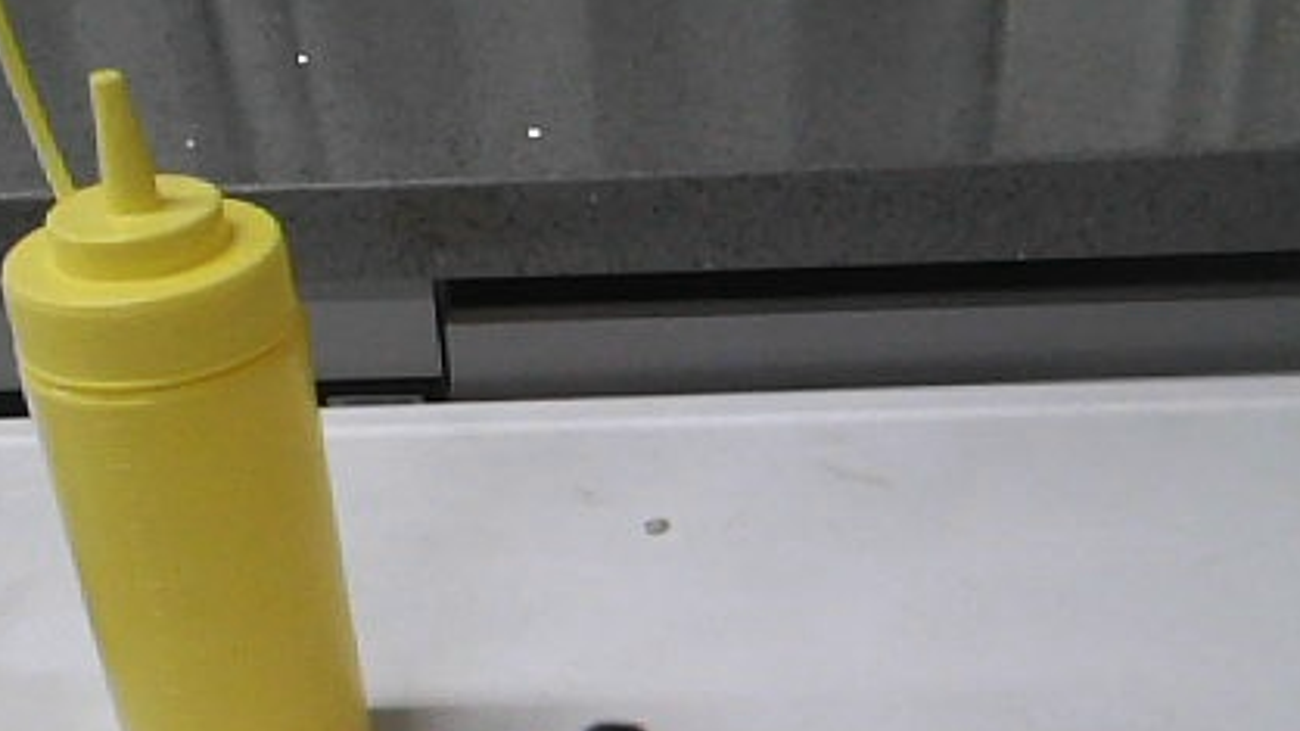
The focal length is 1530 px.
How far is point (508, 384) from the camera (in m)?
0.615
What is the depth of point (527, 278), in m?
0.607
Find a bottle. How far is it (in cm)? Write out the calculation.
Pixel: (160, 334)
Edges: (62, 500), (321, 435)
Apparent size = √((321 − 62)² + (500 − 435)²) = 267 px
Real size ≈ 5.9 cm
Distance = focal length × real size / apparent size = 1530 × 5.9 / 267 = 33.8 cm
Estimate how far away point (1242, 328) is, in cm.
58.9
